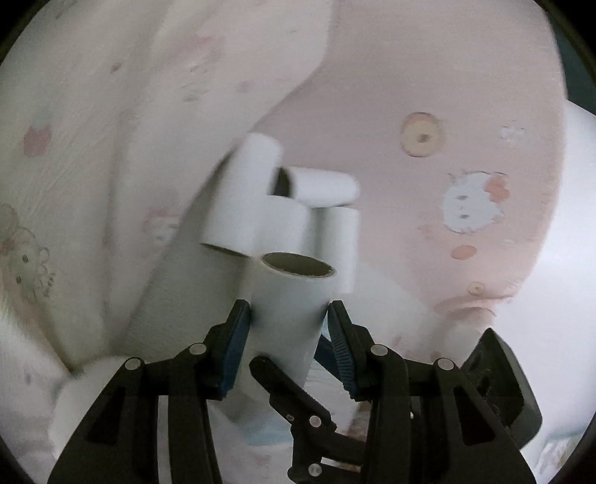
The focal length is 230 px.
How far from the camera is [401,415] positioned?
47 mm

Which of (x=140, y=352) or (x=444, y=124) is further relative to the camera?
(x=444, y=124)

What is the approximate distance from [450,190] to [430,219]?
66mm

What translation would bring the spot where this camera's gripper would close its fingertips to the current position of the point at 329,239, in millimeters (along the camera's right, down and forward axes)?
(36, -45, 116)

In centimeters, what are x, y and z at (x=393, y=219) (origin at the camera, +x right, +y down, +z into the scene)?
(15.4, -4.7, 33.6)

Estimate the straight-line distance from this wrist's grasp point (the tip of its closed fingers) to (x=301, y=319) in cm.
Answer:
1.7

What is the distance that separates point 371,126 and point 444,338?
0.655 m

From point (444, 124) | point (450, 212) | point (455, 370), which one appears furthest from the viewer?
point (450, 212)

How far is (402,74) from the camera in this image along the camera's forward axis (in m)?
0.161

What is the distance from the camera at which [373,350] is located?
7.8 cm

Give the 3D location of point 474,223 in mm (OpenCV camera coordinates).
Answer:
(306, -43, 304)

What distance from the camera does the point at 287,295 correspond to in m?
0.110

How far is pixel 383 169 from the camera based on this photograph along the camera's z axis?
0.871ft

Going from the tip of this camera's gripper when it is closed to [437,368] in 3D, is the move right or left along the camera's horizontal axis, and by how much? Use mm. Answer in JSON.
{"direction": "right", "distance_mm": 54}

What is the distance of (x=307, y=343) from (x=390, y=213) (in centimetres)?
27.0

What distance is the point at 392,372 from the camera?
0.219ft

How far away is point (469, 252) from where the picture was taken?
36.4cm

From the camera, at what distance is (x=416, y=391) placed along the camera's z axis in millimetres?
68

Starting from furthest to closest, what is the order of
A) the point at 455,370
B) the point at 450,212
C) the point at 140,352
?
the point at 450,212 → the point at 140,352 → the point at 455,370

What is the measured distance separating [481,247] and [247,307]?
17.94 inches

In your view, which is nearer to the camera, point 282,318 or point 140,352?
point 282,318

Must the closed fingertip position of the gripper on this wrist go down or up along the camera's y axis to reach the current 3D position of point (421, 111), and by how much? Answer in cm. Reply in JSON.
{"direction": "up", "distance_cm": 18.6}

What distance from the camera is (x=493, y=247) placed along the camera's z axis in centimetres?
33.4

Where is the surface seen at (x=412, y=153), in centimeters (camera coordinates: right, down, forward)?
(14.3, -11.7, 23.7)

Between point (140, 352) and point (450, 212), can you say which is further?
point (450, 212)

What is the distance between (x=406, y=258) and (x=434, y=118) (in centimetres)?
28.0

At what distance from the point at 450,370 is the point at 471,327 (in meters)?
0.698
